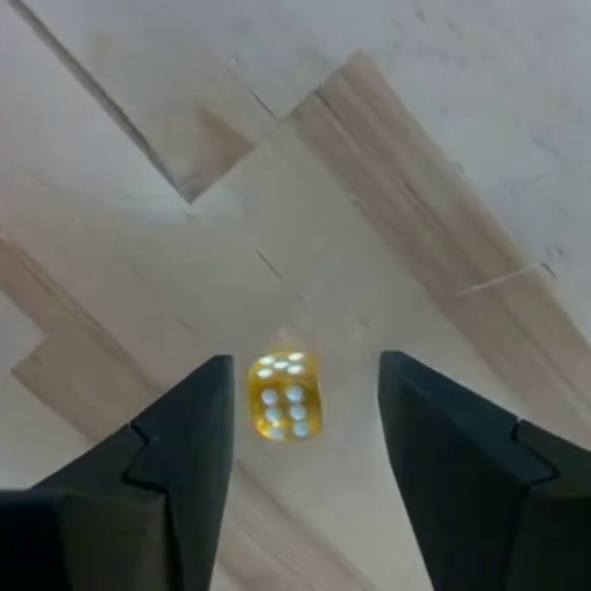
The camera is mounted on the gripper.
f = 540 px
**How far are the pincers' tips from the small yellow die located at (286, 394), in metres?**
Approx. 0.007 metres.

